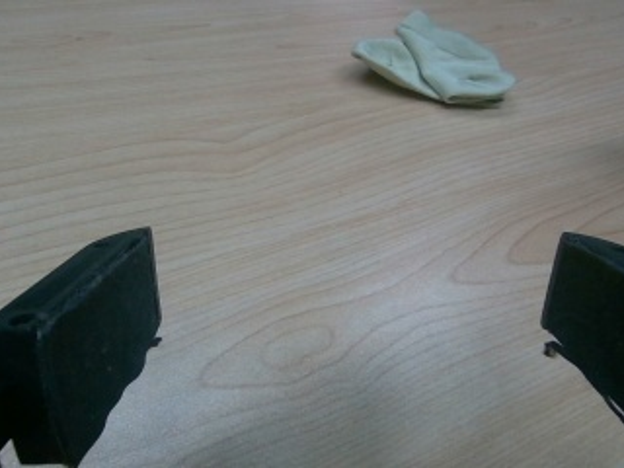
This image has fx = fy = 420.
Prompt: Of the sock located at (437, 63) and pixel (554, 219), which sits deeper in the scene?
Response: sock located at (437, 63)

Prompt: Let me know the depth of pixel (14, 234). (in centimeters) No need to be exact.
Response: 16

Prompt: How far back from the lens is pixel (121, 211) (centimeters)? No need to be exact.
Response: 17

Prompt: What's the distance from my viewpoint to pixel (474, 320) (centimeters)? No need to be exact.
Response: 15

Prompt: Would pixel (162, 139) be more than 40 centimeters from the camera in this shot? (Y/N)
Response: N

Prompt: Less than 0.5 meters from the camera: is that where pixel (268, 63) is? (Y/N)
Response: Y

